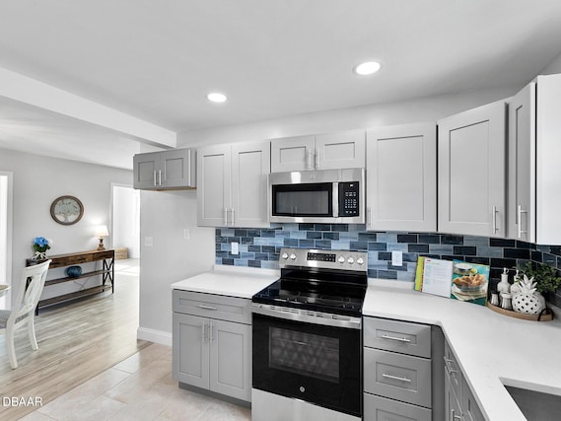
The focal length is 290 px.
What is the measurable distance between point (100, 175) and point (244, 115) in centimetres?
414

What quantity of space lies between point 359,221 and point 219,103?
1437 mm

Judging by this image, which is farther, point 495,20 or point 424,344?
point 424,344

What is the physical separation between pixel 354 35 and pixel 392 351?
5.74 feet

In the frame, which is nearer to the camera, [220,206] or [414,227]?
[414,227]

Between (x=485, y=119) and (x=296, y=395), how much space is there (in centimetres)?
203

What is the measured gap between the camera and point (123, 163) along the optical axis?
517 centimetres

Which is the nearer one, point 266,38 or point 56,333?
point 266,38

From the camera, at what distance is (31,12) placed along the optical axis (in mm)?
1272

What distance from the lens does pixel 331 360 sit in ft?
6.13

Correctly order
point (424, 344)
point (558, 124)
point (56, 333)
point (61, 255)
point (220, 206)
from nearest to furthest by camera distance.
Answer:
point (558, 124) → point (424, 344) → point (220, 206) → point (56, 333) → point (61, 255)

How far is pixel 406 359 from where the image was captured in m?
1.71

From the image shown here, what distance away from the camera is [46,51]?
1579 millimetres

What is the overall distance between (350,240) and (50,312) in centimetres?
457

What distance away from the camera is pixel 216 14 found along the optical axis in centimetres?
130

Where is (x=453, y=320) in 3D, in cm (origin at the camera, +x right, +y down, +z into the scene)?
(97, 62, 166)

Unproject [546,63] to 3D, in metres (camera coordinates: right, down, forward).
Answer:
(1.56, -0.86, 1.74)

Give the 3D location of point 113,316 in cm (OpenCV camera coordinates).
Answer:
(-237, 151, 416)

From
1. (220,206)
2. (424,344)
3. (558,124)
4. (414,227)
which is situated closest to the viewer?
(558,124)

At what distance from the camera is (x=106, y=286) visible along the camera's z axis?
17.4 ft

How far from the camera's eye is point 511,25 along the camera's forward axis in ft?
4.55

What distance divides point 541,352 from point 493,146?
1.01 metres

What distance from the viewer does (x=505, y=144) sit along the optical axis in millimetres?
1534
